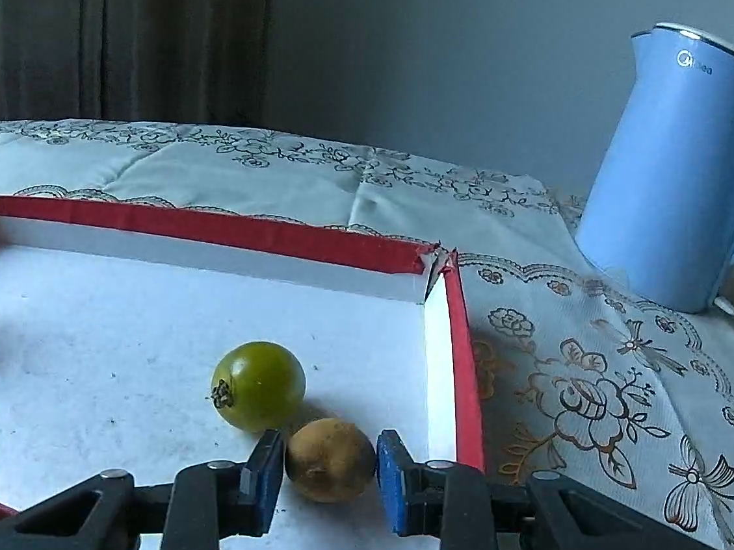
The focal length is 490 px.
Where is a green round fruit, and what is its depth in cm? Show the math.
Location: (260, 386)
Edge pixels: (211, 376), (303, 398)
Span in pixels = sqrt((303 - 211)**2 + (398 - 376)**2) = 95 px
Real span ~ 3.5 cm
Depth = focal length * real span / span in pixels = 490 * 3.5 / 95 = 18.1 cm
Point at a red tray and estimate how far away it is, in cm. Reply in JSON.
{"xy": [205, 228], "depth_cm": 26.0}
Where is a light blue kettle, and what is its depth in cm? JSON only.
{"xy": [689, 173], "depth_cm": 28.7}
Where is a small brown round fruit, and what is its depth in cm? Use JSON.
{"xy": [331, 460], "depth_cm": 13.0}
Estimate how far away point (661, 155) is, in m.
0.300
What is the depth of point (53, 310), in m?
0.224
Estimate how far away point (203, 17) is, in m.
0.947
